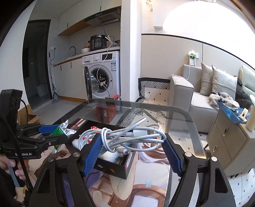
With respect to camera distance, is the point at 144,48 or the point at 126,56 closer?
the point at 126,56

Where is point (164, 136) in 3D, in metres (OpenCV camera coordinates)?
(0.034, 0.028, 0.096)

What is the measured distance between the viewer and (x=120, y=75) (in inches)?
46.15

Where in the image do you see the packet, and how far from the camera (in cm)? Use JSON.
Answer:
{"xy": [63, 130], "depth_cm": 16.0}

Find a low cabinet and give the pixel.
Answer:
[229, 146]

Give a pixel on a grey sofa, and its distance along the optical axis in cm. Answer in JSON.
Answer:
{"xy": [199, 95], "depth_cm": 105.4}

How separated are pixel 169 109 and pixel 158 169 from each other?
404 mm

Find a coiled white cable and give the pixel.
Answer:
(127, 138)

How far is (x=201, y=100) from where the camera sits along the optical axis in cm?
91.3

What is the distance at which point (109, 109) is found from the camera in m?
0.56

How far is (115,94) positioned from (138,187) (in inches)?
46.32

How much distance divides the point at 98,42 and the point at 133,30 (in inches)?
21.00

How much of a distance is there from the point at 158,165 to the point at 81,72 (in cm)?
169.4

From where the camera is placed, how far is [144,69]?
1.56 meters

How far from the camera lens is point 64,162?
0.208ft

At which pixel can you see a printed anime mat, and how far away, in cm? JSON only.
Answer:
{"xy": [143, 188], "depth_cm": 17.6}

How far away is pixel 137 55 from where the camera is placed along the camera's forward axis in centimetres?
127.3

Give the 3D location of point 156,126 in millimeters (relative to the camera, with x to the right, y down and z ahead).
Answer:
(37, 25, 148)

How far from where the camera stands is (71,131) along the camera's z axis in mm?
164

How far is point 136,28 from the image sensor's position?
1.02 meters

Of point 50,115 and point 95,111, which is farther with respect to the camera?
point 50,115

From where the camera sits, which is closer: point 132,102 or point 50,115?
point 132,102
